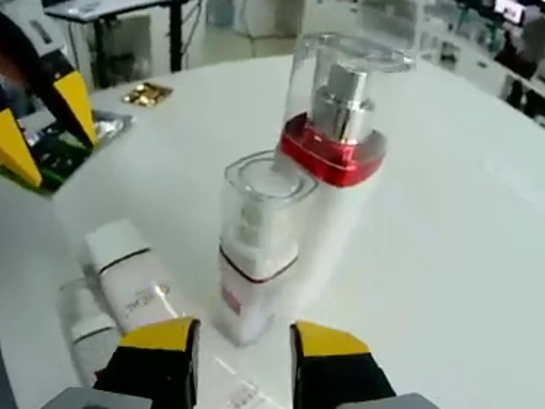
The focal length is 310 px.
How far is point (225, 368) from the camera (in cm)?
15.9
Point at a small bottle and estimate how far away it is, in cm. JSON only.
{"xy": [266, 195], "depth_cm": 10.1}
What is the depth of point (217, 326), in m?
0.181
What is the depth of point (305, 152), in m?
0.113
